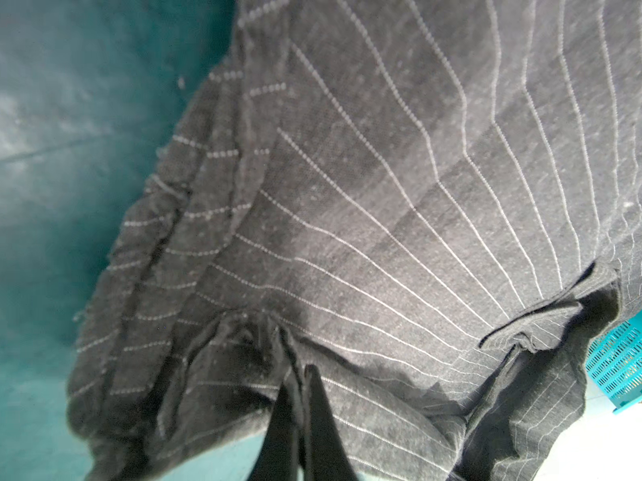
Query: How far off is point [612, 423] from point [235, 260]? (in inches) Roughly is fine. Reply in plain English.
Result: The Euclidean distance from point [235, 260] to point [612, 423] measures 35 inches.
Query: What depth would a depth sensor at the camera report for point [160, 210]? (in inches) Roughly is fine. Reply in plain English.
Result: The distance from the camera to point [160, 210] comes out to 2 inches.
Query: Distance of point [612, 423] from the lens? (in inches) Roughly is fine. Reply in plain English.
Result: Looking through the camera, point [612, 423] is about 24 inches away.
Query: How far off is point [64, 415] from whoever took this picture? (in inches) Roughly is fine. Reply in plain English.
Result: Along the camera's viewing axis, point [64, 415] is 3 inches out.
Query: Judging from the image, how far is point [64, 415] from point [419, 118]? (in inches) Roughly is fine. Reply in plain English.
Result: Going straight from point [64, 415] to point [419, 118] covers 5 inches.
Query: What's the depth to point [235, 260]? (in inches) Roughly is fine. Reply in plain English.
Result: Seen from the camera, point [235, 260] lies at a depth of 3 inches.
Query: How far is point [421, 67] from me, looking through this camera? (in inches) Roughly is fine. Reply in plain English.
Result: The photo places point [421, 67] at a depth of 3 inches.
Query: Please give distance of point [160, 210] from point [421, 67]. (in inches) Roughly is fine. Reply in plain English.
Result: The vector from point [160, 210] to point [421, 67] has a length of 3 inches.
